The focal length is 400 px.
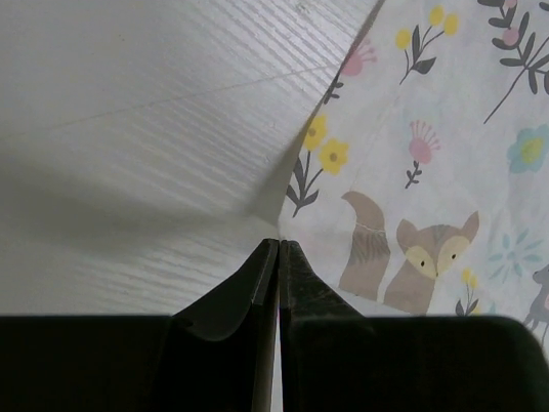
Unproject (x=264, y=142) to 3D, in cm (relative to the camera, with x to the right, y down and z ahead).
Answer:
(-0.4, -2.4, 15.1)

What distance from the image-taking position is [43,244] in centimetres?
13.6

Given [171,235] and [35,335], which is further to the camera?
[171,235]

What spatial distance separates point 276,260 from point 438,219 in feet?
0.360

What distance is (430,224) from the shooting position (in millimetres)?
194

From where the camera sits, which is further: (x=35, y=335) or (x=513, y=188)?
(x=513, y=188)

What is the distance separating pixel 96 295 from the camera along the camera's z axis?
14.9cm

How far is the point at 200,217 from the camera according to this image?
0.153m

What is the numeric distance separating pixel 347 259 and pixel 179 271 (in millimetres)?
75

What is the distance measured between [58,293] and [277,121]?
99mm

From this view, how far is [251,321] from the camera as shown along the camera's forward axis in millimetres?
77

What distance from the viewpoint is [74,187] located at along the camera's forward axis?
133 mm

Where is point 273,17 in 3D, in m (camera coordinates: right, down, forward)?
(0.000, -0.064, 0.136)

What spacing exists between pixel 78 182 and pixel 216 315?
8.0cm

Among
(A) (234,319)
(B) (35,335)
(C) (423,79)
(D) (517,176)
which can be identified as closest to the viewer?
(B) (35,335)

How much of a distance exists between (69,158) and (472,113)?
0.545 feet

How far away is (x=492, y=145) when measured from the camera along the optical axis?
0.189 meters

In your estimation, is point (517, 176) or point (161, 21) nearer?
point (161, 21)

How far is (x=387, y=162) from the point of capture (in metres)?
0.172

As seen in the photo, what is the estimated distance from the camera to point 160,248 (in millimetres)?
151

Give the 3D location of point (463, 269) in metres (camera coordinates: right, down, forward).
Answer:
(0.104, 0.035, 0.215)

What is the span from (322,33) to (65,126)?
92mm

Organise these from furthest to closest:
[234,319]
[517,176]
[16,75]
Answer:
[517,176], [16,75], [234,319]
